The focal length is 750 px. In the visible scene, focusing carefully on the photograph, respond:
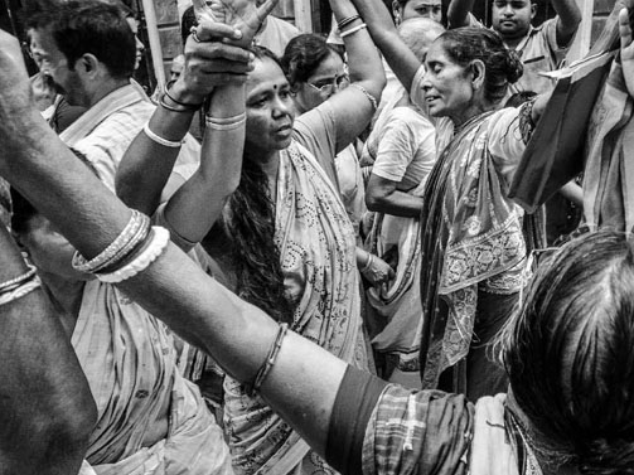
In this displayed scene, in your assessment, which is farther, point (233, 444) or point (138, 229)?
point (233, 444)

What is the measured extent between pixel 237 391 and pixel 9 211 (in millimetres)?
1263

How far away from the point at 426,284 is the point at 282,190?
854 millimetres

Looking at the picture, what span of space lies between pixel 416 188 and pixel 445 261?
31.5 inches

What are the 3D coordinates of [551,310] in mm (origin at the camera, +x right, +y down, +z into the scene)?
(320, 100, 989)

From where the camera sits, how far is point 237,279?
2404 millimetres

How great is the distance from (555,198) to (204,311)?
271 centimetres

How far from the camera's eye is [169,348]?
2203 millimetres

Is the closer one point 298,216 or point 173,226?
point 173,226

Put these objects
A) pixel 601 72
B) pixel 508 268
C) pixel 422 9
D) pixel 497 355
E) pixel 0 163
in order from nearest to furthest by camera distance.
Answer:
1. pixel 0 163
2. pixel 497 355
3. pixel 601 72
4. pixel 508 268
5. pixel 422 9

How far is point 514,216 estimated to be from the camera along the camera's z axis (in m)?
2.79

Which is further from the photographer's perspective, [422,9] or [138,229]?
[422,9]

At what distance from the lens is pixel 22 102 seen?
919 mm

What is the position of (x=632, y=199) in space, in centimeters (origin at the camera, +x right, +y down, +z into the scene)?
(74, -9, 168)

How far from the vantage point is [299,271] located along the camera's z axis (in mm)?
2466

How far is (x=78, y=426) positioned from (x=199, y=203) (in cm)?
91

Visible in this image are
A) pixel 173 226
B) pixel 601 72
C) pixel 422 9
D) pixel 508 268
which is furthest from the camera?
pixel 422 9

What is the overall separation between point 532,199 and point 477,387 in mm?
1241

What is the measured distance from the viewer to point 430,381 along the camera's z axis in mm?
2997

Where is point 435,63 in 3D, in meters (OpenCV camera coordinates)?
(0.49, -0.72, 3.03)

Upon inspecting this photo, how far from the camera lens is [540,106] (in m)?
2.07

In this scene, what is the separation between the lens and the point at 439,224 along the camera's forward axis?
2885 millimetres

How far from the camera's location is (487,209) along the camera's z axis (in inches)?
108
